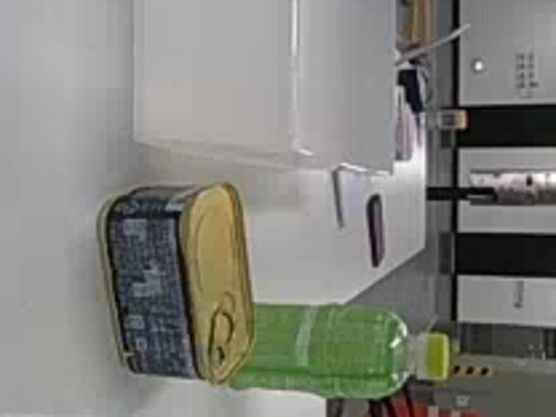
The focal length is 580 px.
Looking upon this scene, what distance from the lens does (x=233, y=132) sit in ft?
1.014

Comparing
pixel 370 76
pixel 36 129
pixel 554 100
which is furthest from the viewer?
pixel 554 100

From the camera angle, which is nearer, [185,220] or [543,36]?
[185,220]

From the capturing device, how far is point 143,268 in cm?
31.1

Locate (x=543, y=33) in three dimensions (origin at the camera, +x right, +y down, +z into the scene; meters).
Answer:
(3.301, -2.197, 6.735)

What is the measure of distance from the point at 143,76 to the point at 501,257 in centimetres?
720.7

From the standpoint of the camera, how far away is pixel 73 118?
0.301 meters

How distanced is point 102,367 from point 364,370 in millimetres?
146

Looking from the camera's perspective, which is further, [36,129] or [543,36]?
[543,36]

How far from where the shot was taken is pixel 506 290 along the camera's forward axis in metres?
6.817

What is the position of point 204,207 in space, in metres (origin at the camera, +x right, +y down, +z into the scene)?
(-0.037, -0.001, 0.318)

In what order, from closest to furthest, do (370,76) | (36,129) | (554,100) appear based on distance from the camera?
1. (36,129)
2. (370,76)
3. (554,100)

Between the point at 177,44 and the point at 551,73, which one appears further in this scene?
the point at 551,73

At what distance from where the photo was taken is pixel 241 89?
30.4 centimetres

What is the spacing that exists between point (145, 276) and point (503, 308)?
7.201 m

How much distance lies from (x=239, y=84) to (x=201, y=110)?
0.085ft

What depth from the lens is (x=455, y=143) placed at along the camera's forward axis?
682.6cm

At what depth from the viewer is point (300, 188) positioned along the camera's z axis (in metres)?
0.621

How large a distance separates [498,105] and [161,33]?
700.2 centimetres

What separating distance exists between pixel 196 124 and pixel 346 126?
268mm

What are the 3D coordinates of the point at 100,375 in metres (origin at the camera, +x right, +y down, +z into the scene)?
(-0.089, 0.086, 0.321)

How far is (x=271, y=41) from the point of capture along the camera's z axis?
0.964 ft

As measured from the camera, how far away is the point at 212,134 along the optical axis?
31.2 centimetres
